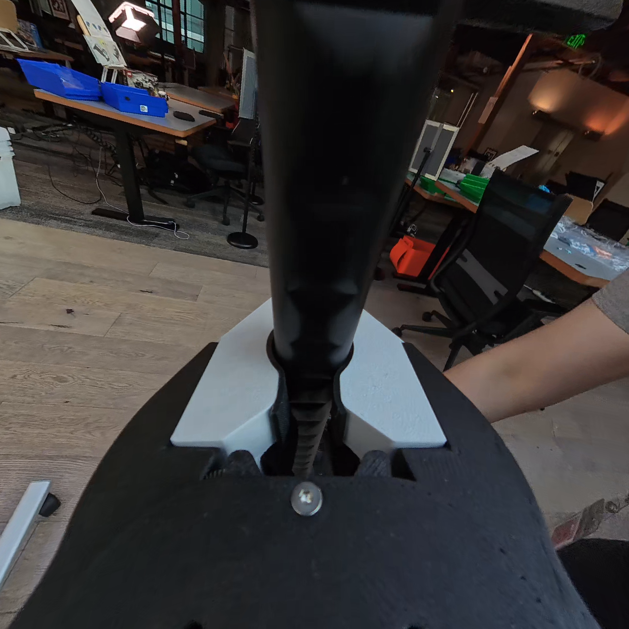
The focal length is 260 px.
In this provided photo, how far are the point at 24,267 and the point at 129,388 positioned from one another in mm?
975

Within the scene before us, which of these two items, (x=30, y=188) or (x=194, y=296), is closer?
(x=194, y=296)

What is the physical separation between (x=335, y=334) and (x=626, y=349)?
1.225 ft

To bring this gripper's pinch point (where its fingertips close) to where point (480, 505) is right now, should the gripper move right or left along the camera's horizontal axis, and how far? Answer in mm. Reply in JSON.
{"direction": "right", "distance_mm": 34}

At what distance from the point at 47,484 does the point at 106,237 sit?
5.020ft

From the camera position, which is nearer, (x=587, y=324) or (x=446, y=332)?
(x=587, y=324)

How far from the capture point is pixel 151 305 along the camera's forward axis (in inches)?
54.33

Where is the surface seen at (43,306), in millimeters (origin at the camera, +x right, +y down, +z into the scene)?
(-1238, -37, 1206)

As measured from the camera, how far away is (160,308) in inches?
54.28

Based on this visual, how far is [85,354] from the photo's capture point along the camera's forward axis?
3.550 ft

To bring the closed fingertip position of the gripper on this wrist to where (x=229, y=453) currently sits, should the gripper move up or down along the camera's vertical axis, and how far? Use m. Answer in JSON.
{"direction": "down", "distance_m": 0.048}

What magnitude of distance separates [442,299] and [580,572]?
1.41 m

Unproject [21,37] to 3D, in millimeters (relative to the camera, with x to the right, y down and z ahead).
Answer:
(-2917, -2754, 2627)

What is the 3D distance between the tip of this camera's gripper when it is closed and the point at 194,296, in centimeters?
152.4

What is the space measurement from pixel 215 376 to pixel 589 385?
0.41m

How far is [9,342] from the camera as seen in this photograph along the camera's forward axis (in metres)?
1.04

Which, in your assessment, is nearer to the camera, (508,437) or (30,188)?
(508,437)

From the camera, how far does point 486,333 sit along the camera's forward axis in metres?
1.28

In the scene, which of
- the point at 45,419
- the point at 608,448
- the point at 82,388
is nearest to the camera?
the point at 45,419

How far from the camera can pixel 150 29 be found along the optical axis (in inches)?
80.31

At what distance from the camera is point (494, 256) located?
3.982 ft

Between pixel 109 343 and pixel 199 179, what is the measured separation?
2.12 metres

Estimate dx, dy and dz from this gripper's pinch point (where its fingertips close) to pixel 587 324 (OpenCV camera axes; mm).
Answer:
(307, 25, 144)

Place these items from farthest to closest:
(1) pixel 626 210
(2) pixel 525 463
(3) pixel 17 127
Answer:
1. (1) pixel 626 210
2. (3) pixel 17 127
3. (2) pixel 525 463

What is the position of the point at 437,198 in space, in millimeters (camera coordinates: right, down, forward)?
(839, -790, 1801)

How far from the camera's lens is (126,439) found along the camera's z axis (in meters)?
0.06

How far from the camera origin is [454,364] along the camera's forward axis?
165.8 cm
